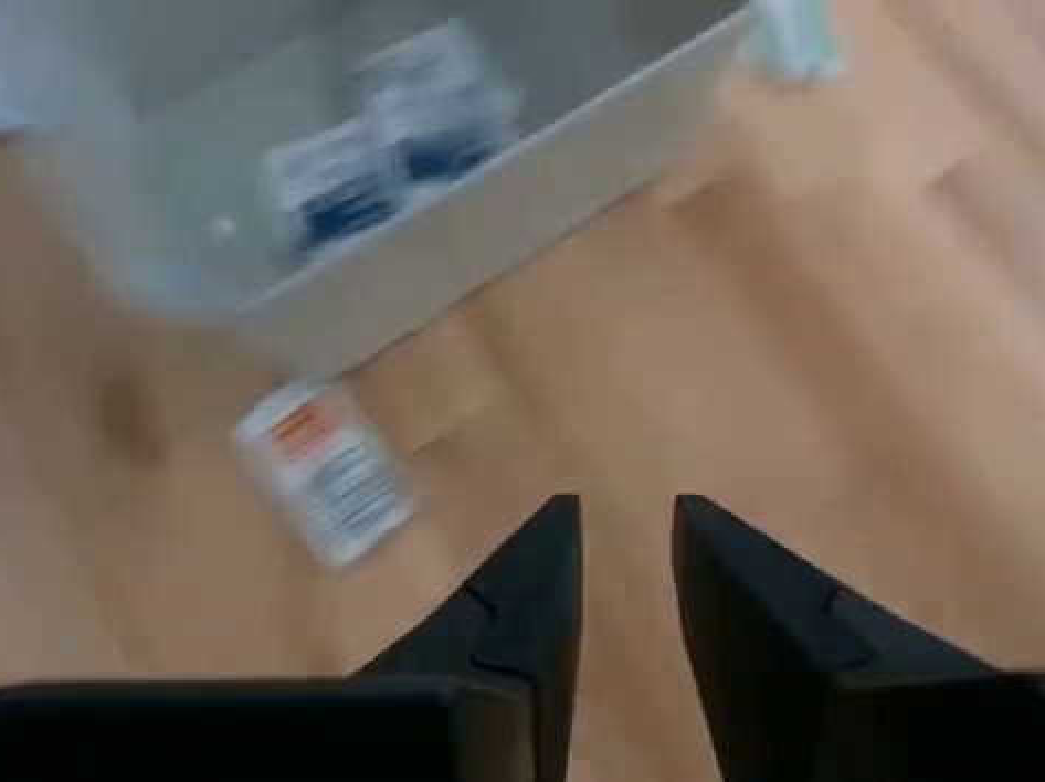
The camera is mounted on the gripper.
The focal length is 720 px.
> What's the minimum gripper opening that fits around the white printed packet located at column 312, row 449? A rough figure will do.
About 37mm.
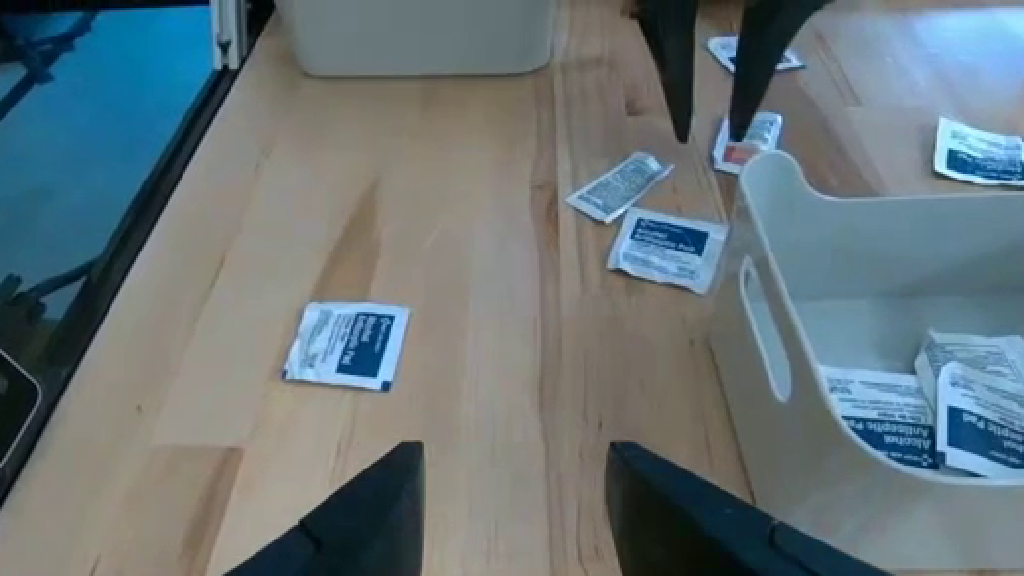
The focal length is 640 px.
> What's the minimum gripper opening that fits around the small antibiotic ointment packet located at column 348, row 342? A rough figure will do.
About 49mm.
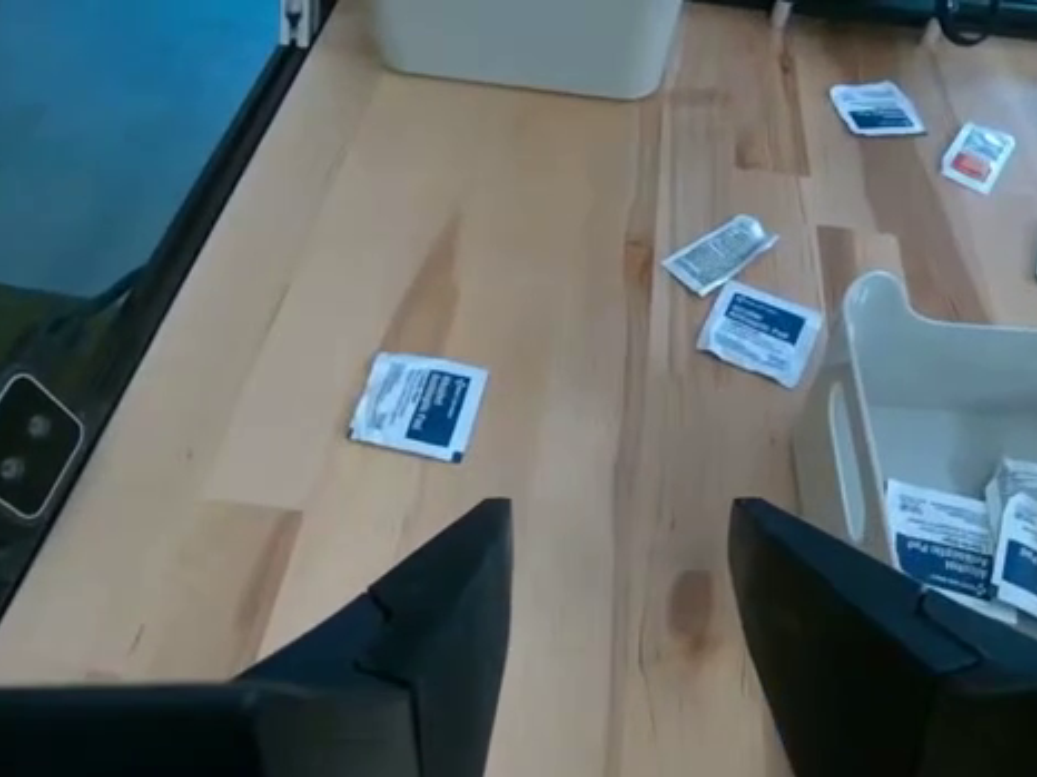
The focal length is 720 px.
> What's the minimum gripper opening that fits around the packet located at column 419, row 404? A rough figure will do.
About 50mm.
